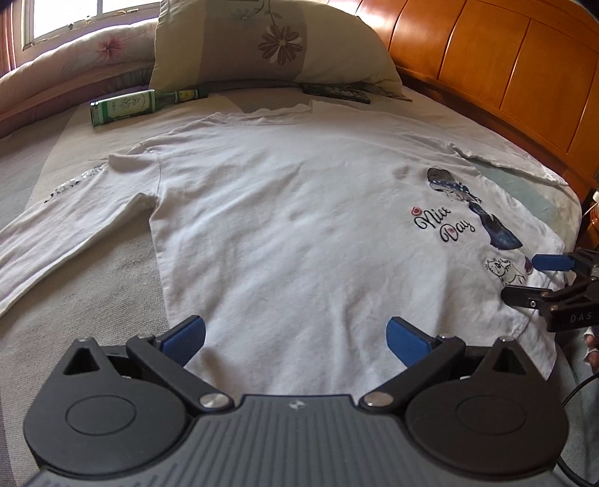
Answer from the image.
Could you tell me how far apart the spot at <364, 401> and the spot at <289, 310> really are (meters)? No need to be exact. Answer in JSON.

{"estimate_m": 0.11}

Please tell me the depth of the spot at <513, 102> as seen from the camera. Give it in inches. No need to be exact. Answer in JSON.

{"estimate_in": 22}

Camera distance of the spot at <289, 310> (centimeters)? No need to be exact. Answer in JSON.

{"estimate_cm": 17}

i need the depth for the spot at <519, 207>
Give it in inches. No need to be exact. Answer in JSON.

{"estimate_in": 13}

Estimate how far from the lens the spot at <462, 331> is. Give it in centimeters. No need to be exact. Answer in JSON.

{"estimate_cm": 17}

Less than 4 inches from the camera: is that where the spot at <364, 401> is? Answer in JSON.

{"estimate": true}

